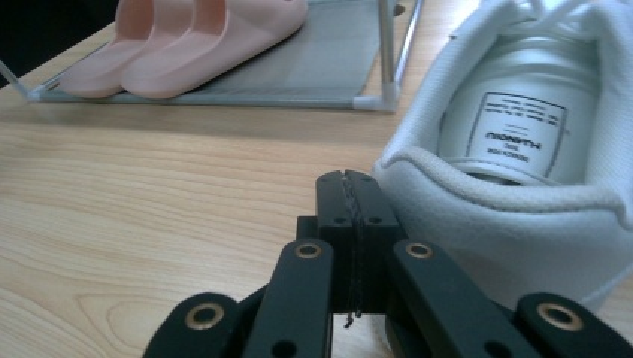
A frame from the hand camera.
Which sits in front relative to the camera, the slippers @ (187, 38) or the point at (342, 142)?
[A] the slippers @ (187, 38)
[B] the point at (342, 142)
B
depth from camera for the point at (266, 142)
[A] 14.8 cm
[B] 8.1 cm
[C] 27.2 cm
C
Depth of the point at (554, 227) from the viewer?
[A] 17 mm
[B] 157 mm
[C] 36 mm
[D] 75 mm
D
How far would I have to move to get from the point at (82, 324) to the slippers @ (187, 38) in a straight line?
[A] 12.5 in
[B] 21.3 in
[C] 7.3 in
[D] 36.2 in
A
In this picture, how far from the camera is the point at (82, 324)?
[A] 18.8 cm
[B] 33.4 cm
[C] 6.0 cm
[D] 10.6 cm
A
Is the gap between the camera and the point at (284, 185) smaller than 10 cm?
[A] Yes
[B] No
B
